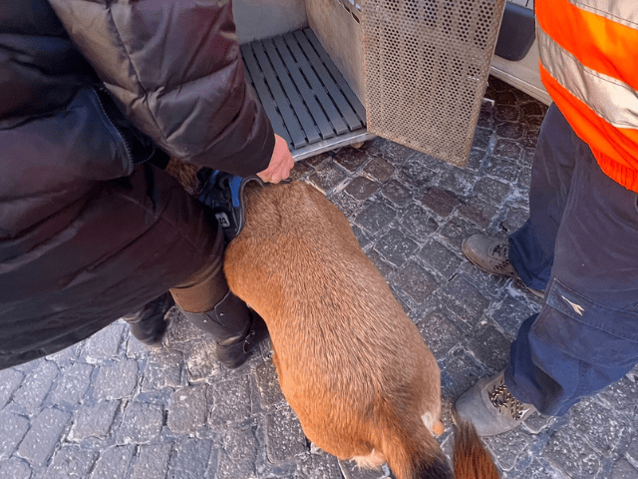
Query: distance from camera to the black boot at 231,329?
Result: 121 cm
